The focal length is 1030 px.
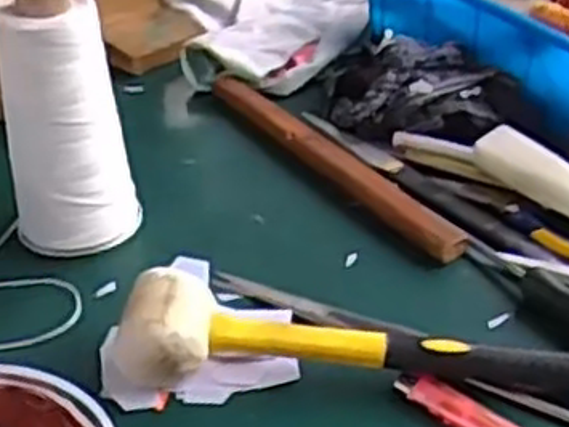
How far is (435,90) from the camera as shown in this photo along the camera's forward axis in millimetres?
778

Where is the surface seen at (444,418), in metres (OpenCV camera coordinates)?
(0.089, 0.113, 0.559)

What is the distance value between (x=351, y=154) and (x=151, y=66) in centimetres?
23.0

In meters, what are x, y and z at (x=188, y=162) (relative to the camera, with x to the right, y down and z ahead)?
(-0.071, -0.037, 0.789)

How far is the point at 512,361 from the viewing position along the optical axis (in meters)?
0.572

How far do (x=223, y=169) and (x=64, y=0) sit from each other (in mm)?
195

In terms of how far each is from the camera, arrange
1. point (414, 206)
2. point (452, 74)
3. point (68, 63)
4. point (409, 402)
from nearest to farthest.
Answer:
point (409, 402)
point (68, 63)
point (414, 206)
point (452, 74)

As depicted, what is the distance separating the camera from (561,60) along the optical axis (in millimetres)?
772

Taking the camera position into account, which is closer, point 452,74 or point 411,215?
point 411,215

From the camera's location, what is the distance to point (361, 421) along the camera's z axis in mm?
571

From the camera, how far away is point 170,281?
0.585 meters

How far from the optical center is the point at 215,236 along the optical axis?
2.351 feet

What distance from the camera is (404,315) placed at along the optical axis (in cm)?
64.6

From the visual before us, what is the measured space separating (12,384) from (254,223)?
38.5 cm

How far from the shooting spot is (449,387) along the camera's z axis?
1.876 feet

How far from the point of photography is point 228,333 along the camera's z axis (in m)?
0.591

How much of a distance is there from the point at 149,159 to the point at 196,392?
10.00 inches

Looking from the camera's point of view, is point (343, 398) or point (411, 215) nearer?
point (343, 398)

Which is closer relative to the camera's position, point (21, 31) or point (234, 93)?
point (21, 31)

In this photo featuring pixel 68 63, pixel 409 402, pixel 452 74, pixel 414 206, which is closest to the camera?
pixel 409 402

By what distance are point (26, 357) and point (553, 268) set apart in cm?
32.8

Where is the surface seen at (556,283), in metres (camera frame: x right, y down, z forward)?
(0.172, 0.044, 0.633)

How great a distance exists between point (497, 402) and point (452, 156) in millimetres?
241
